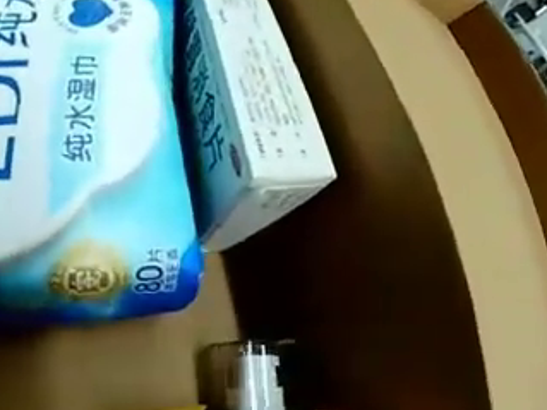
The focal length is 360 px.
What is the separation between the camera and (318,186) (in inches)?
4.12

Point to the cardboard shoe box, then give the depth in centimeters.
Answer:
[424,227], 8.8 centimeters

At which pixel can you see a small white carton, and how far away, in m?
(252, 96), 0.102 m

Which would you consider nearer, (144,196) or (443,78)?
(144,196)

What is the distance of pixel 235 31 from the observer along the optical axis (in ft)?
0.366

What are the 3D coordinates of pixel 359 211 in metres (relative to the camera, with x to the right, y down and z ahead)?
(0.025, 0.002, 0.105)

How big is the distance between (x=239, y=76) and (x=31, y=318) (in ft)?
0.299

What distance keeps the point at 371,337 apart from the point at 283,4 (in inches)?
4.97

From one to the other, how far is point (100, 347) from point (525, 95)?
263 millimetres

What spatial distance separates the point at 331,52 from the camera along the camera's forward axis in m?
0.113

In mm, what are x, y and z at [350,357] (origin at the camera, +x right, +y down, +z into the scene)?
(25, 48, 107)

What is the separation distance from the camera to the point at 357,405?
10.3cm

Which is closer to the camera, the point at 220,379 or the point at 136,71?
the point at 136,71

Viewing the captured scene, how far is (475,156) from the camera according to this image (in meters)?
0.118

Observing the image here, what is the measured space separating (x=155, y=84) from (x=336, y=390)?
0.112 meters

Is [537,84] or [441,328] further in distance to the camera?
[537,84]

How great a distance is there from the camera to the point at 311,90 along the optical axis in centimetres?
12.0

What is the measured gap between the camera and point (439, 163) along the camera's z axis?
0.091 meters

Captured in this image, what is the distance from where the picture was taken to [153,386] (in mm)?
112
